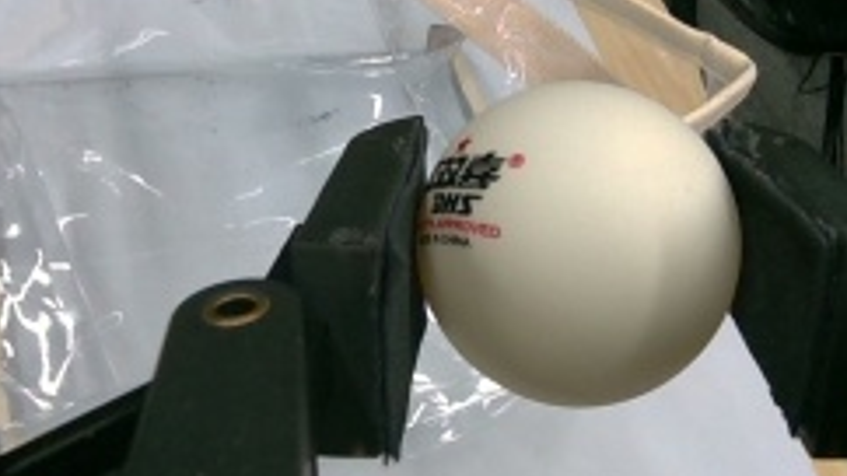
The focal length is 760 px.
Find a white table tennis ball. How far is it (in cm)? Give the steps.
Position in the image: (579, 243)
Edge pixels: (435, 316), (723, 172)
Size in the image = √((723 − 435)² + (316 − 172)²) = 322 px
Actual size ≈ 3.7 cm
Depth = focal length × actual size / size in the image = 760 × 3.7 / 322 = 8.7 cm
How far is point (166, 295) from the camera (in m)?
0.323
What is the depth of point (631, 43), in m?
0.521
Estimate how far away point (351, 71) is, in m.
0.419
